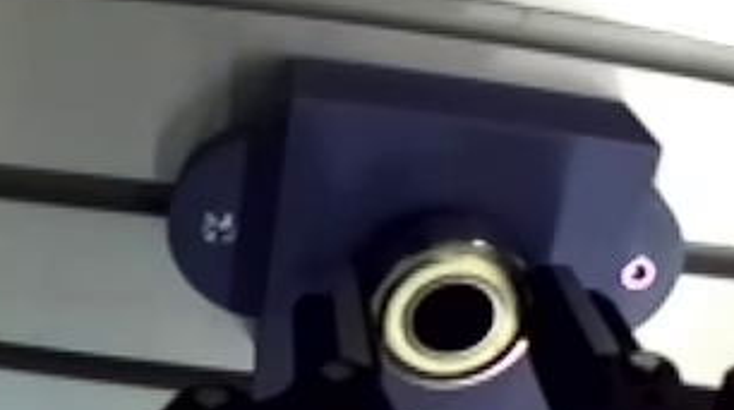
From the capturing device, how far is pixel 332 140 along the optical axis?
0.170 metres

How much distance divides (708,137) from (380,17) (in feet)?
0.269

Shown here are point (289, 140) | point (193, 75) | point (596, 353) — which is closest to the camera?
point (596, 353)

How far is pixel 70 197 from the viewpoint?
0.670 feet

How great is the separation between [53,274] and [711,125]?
0.159 metres

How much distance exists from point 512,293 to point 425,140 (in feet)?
0.113

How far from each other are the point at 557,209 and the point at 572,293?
0.023 meters

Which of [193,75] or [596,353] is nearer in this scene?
[596,353]

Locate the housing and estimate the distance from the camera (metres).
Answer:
(442, 161), 0.174 metres

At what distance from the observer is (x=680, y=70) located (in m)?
0.202

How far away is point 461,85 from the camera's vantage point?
0.189m

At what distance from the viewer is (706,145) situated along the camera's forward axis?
0.678ft

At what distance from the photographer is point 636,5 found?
0.189 meters

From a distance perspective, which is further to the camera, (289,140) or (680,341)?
(680,341)

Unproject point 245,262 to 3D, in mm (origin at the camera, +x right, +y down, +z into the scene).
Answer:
(-25, 12, 193)

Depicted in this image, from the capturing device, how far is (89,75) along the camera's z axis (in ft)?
0.617

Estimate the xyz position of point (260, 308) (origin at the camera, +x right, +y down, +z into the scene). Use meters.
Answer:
(-0.023, 0.022, 0.194)

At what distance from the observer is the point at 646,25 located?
19.1cm

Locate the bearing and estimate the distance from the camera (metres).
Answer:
(454,310), 0.181 metres
